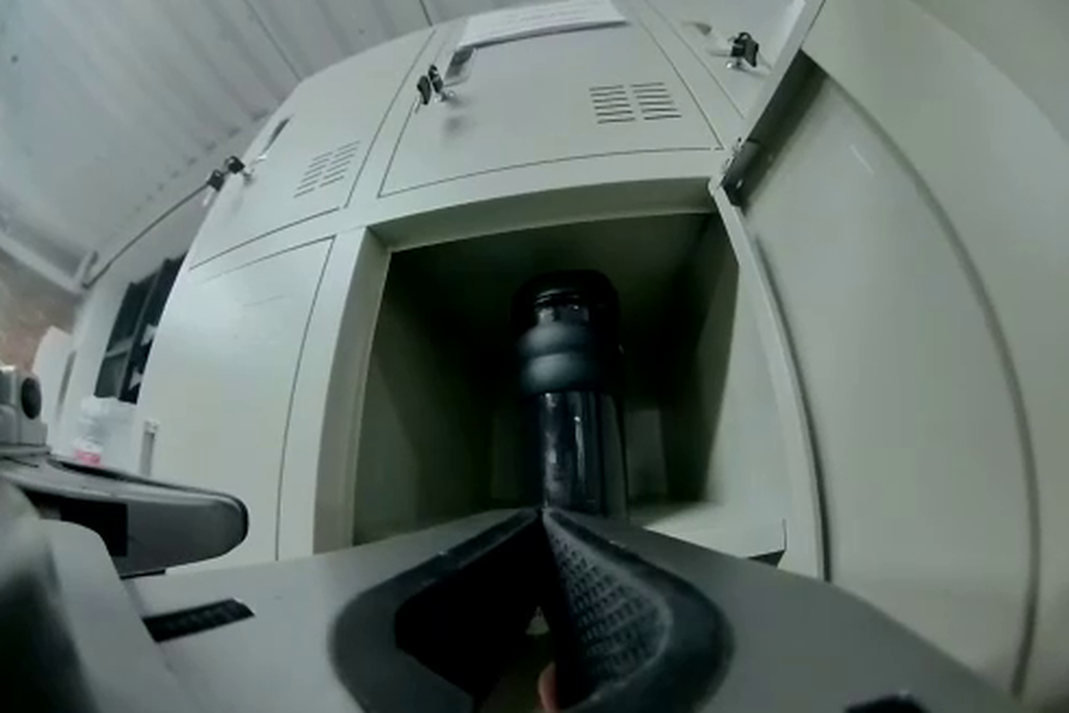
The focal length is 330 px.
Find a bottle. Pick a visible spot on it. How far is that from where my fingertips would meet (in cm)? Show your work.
Where the fingertips would meet: at (519, 498), depth ≈ 10.7 cm
Bottle: at (576, 396), depth ≈ 22.5 cm
Ahead = object depth − fingertip depth = 22.5 − 10.7 = 11.8 cm
Right of the fingertips ≈ 3.3 cm
Down from the fingertips ≈ -1.7 cm
Total distance = √(ahead² + right² + down²) = √(11.8² + 3.3² + (-1.7)²) = 12.4 cm
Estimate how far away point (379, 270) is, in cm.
22.5
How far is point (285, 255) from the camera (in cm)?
23.2
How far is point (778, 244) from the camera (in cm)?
15.3
